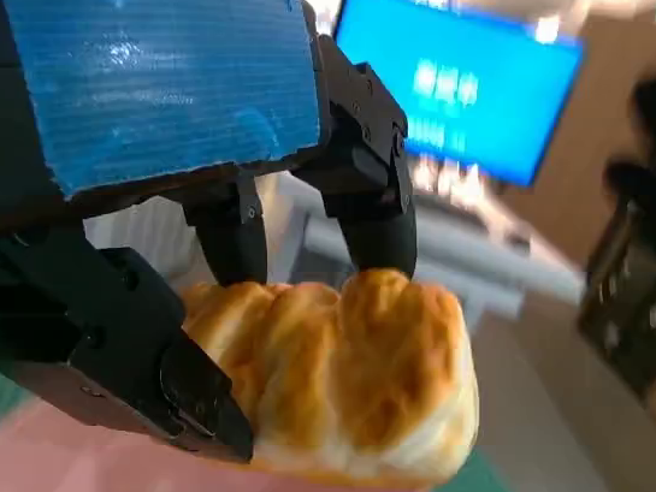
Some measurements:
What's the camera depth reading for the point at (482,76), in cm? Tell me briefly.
Depth: 114.4 centimeters.

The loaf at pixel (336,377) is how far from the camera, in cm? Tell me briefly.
Roughly 12.5 centimeters.

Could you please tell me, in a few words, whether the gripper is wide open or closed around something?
Closed around something

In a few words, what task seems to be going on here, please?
Picking up or moving bread

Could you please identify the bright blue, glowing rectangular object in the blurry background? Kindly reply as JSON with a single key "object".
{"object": "screen"}

